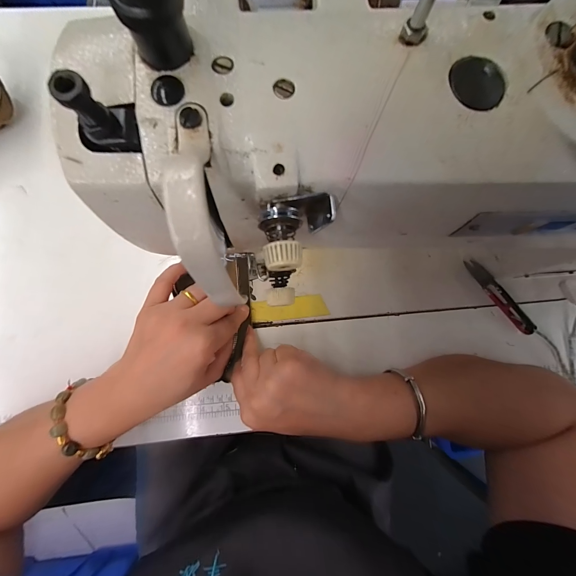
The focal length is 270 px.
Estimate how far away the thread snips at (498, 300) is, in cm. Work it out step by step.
Edges: (468, 260), (532, 334)
True size ≈ 11.4 cm
Size in pixels = √((532 - 468)² + (334 - 260)²) = 98 px
Distance from the camera = focal length × true size / size in pixels = 270 × 11.4 / 98 = 31.4 cm
